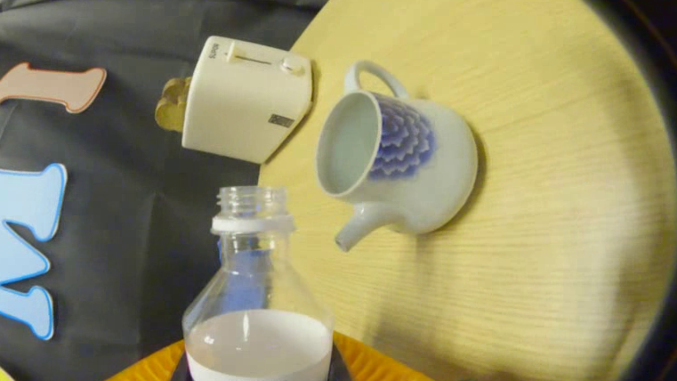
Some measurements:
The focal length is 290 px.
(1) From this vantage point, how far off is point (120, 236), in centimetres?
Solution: 37.1 cm
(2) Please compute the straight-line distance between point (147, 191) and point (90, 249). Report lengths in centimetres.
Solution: 16.1 cm
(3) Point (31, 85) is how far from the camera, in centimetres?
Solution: 30.8 cm
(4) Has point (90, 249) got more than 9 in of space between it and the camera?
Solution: Yes
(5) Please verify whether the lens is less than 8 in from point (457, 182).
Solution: Yes
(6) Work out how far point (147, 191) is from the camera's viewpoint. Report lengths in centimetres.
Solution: 41.7 cm
